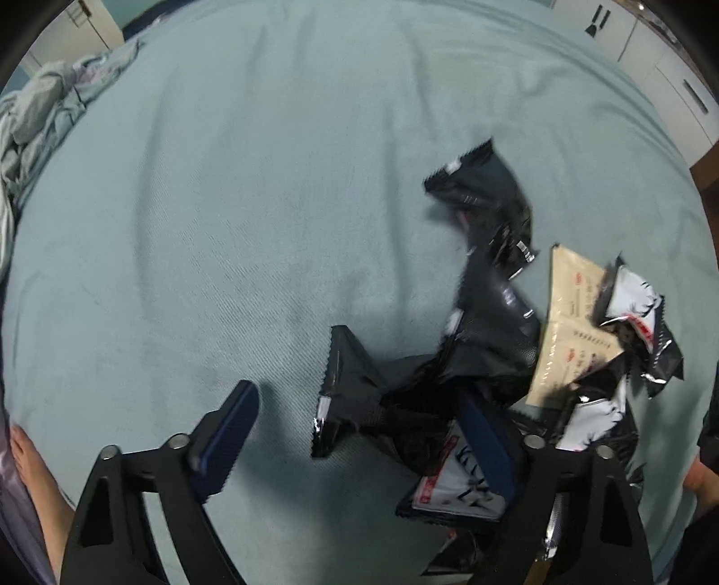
Ranking point (467, 407) and point (499, 187) by depth, the farther comes out as point (499, 187).
Ranking point (363, 342) and point (264, 128) by depth, the farther comes out as point (264, 128).
Seen from the camera, point (542, 199) lies at a depth of 5.4 inches.
